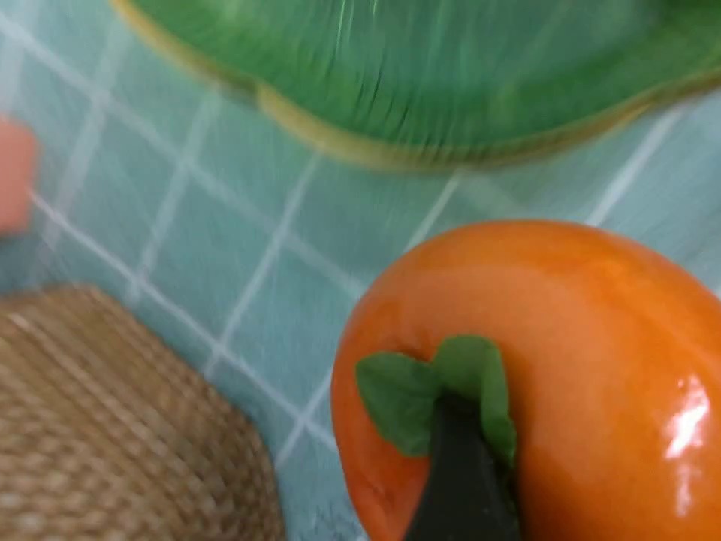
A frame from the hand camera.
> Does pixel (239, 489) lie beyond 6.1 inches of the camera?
Yes.
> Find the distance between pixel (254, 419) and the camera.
9.9 inches.
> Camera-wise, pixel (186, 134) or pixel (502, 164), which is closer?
Pixel (502, 164).
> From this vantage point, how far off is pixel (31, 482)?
7.2 inches.
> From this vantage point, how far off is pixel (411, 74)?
8.3 inches.
